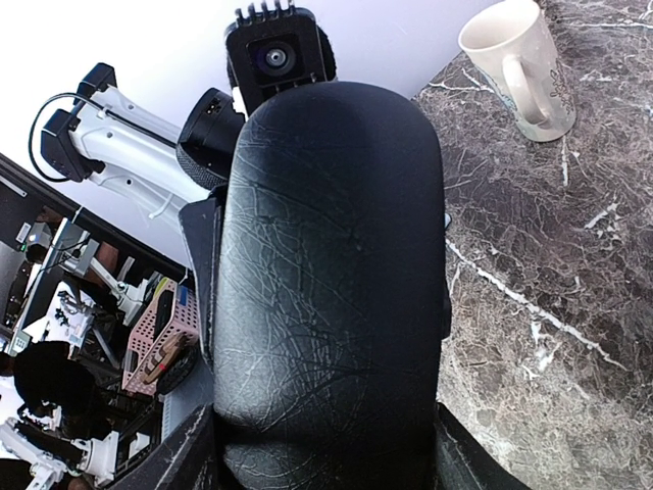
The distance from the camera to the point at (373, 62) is 57.5 cm.
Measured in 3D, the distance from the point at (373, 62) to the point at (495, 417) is 58.3 cm.
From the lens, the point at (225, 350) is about 8.2 cm away.
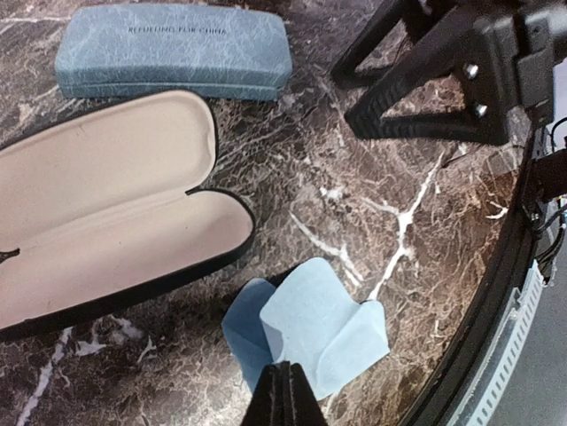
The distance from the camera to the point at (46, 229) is 14.0 cm.
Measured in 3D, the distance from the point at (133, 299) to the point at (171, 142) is 8.8 cm.
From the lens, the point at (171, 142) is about 16.1 cm away.
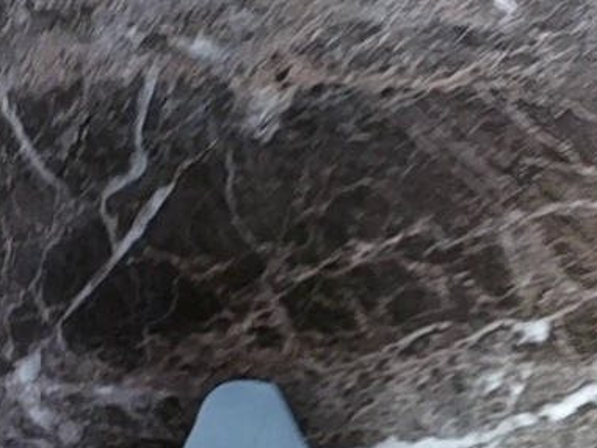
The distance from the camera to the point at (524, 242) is 14.4 cm.
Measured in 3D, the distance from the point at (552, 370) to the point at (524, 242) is 3.8 cm.
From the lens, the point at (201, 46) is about 14.3 cm away.
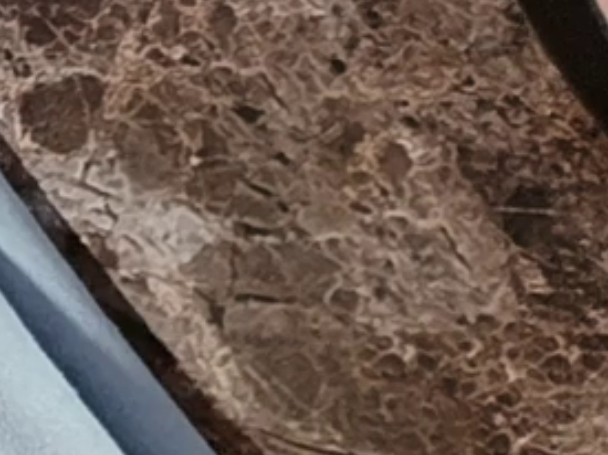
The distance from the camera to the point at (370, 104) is 12.6 cm.
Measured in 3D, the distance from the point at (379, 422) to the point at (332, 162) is 4.3 cm.
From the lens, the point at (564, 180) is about 12.0 cm away.
